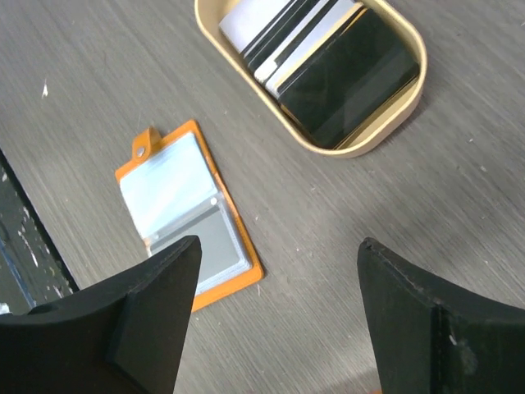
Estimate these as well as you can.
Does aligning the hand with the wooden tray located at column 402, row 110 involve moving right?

yes

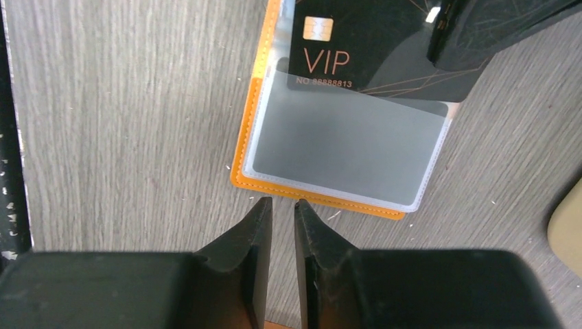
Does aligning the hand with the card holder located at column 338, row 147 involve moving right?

yes

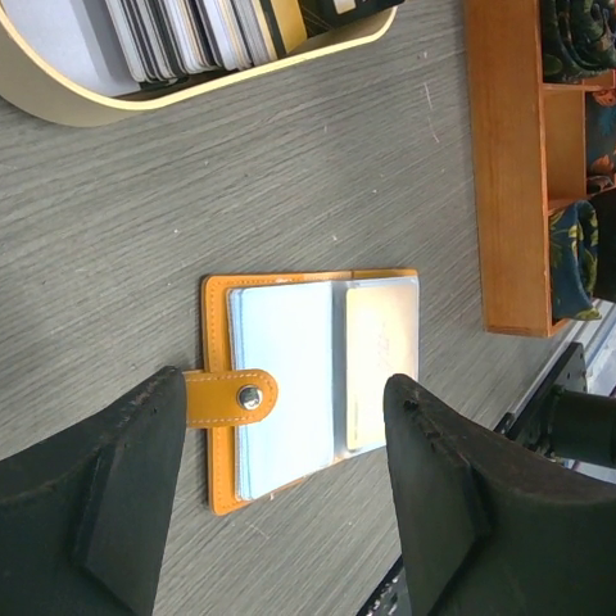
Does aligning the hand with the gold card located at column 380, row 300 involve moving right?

yes

